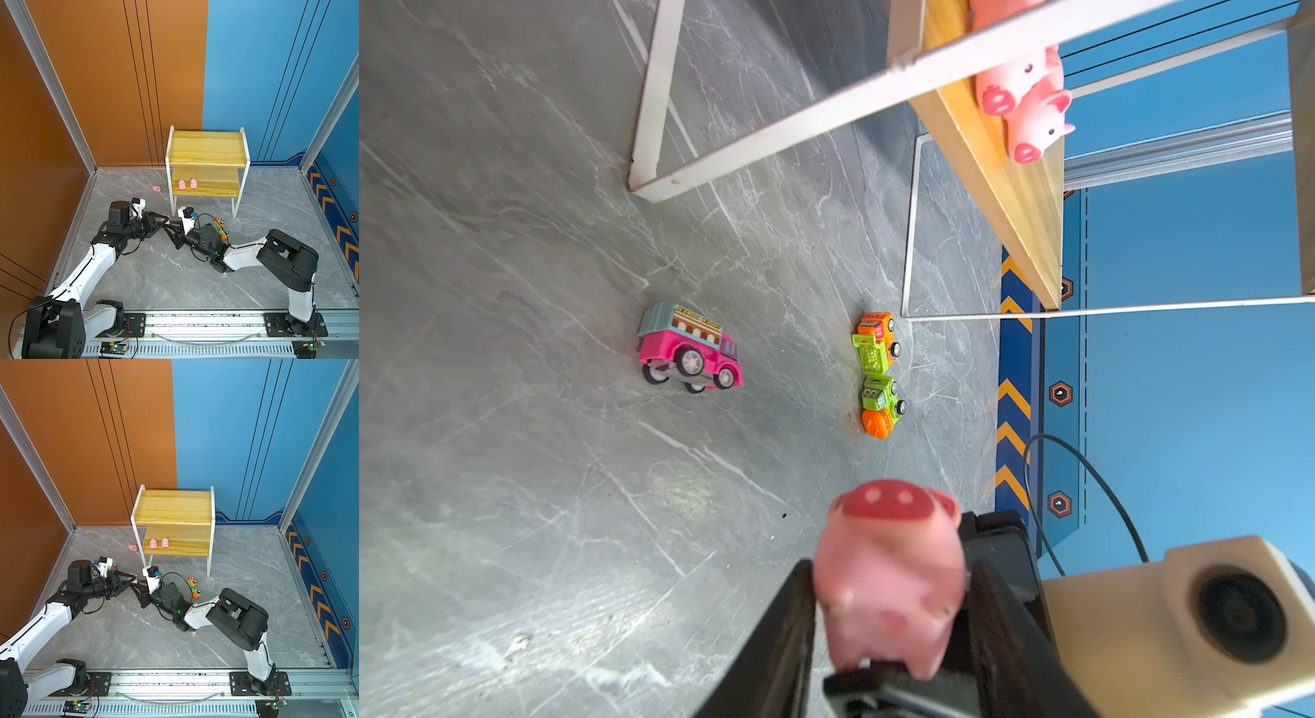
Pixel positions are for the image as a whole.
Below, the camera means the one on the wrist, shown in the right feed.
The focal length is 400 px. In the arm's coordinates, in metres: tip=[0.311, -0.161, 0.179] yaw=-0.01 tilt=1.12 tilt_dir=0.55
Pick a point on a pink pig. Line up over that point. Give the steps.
Pink pig: at (891, 578)
Going straight down, the gripper lands at: (558, 485)
Offset right in the picture ≈ -0.012 m (as if seen from straight overhead; perspective puts the point's pixel right of the landing spot)
Offset up in the picture ≈ 0.008 m (as if seen from straight overhead; perspective puts the point's pixel below the landing spot)
Picture right, in the arm's axes = (cos(yaw), sin(yaw)) = (cos(-0.01), sin(-0.01)) = (1.000, -0.010)
Picture up, in the arm's axes = (-sin(yaw), cos(yaw)) = (0.010, 1.000)
Move = offset right × picture right + offset up × picture up = -0.012 × (1.000, -0.010) + 0.008 × (0.010, 1.000) = (-0.012, 0.008) m
Target = tip + move = (0.311, -0.161) + (-0.012, 0.008) = (0.299, -0.153) m
Distance to move = √((-0.012)² + 0.008²) = 0.014 m
Lined up to begin with (within 0.02 m)? 0.014 < 0.02, so yes
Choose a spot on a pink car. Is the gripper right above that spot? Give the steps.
Pink car: at (691, 348)
Going straight down, the gripper lands at: (558, 485)
Offset right in the picture ≈ 0.041 m
Offset up in the picture ≈ 0.056 m
Picture right, in the arm's axes = (cos(yaw), sin(yaw)) = (cos(-0.01), sin(-0.01)) = (1.000, -0.010)
Picture up, in the arm's axes = (-sin(yaw), cos(yaw)) = (0.010, 1.000)
Move = offset right × picture right + offset up × picture up = 0.041 × (1.000, -0.010) + 0.056 × (0.010, 1.000) = (0.042, 0.056) m
Target = tip + move = (0.311, -0.161) + (0.042, 0.056) = (0.353, -0.105) m
Distance to move = √(0.042² + 0.056²) = 0.070 m
Lined up (within 0.02 m)? 0.070 ≥ 0.02, so no
